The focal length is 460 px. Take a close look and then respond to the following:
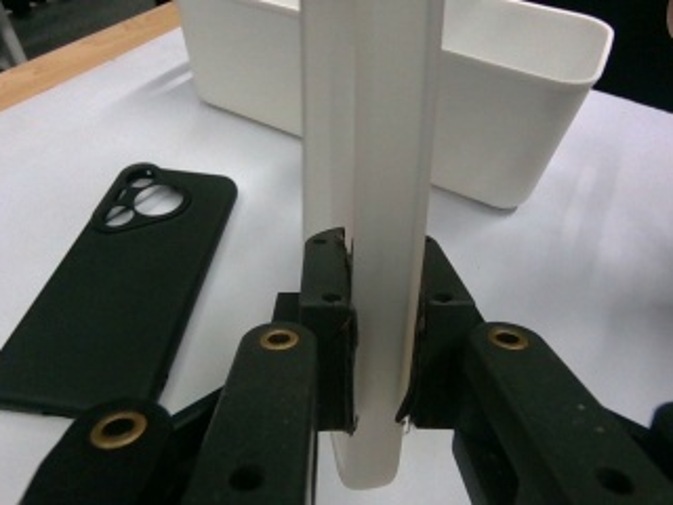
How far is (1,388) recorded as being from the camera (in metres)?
0.190

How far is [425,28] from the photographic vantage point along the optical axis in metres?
0.059

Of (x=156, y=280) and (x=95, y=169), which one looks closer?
(x=156, y=280)

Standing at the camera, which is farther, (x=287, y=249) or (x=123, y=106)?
(x=123, y=106)

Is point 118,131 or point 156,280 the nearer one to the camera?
point 156,280

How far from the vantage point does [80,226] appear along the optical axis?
0.884ft

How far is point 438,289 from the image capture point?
84 millimetres

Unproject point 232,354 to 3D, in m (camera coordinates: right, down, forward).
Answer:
(-0.050, 0.049, 0.219)

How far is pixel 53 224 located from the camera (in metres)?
0.269

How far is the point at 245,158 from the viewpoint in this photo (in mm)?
323

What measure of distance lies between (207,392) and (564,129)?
0.764ft

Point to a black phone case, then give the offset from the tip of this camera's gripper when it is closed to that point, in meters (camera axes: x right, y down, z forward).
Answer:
[110, 285], offset (-0.122, 0.009, 0.116)

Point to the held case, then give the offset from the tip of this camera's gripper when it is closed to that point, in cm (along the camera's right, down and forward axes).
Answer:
(388, 209), offset (0.1, -1.4, -4.4)

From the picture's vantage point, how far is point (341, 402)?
8.2 centimetres

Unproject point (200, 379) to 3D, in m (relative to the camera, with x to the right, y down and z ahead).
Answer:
(-0.063, 0.059, 0.210)

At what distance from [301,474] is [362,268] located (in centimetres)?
3.4

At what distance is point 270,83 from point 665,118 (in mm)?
340

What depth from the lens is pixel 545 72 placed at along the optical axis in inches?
12.54

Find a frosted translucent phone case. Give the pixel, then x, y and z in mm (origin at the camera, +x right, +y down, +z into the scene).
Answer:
[373, 135], at (5, -17, 65)

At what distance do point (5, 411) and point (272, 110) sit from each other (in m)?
0.240
